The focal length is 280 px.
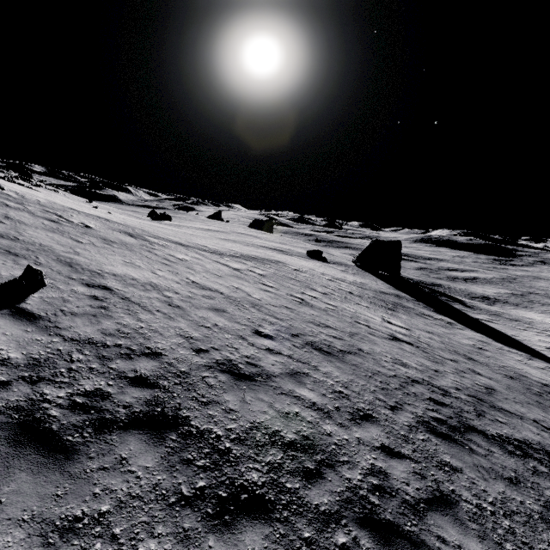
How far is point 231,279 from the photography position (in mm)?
15547

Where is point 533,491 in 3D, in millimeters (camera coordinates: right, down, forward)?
(6372, 5333, 6785)

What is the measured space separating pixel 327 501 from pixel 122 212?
5530cm

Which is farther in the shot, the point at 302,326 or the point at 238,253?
the point at 238,253

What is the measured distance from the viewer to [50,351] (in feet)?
19.7

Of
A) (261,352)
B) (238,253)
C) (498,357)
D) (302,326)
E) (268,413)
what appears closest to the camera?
(268,413)

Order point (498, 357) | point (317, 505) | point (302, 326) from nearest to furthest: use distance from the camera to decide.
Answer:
1. point (317, 505)
2. point (302, 326)
3. point (498, 357)

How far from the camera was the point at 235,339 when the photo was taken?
9031 mm

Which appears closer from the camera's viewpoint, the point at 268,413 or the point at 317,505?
the point at 317,505

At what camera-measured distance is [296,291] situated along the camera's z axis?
1750 centimetres

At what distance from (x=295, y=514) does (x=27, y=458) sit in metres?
4.11

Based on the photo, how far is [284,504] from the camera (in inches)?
178

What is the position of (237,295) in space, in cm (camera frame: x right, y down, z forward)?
(-180, 97, 1326)

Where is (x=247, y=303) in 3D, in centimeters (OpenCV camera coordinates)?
(-124, 132, 1256)

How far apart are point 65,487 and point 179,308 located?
637 centimetres

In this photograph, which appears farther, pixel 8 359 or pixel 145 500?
pixel 8 359

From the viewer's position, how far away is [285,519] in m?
4.32

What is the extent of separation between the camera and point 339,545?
4.21m

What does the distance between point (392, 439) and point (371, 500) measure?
211 cm

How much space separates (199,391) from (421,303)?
29567 mm

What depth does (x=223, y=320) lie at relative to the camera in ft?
33.3

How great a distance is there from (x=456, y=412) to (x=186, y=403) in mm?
8781

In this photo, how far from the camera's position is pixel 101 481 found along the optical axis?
13.2ft
